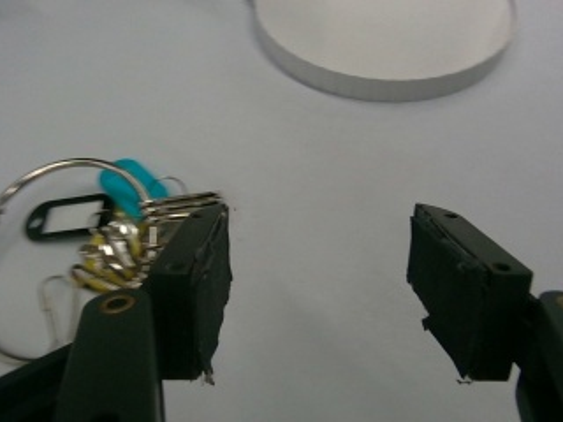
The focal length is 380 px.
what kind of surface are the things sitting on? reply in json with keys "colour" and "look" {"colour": "white", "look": "plain and smooth"}
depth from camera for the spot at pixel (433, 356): 14.9 centimeters
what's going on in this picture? a black two-fingered gripper is open above a white surface, with a big metal ring holding clips and coloured tags by its left finger and part of a round white object at the top.
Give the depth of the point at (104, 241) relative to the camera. 17.0 centimeters
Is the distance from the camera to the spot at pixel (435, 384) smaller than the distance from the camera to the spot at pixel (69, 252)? Yep
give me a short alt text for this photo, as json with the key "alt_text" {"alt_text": "an open black gripper over a white surface, with a metal ring of clips and tags on the left and a round white object at the top"}
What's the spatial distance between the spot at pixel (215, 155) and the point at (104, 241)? 7.1 centimeters
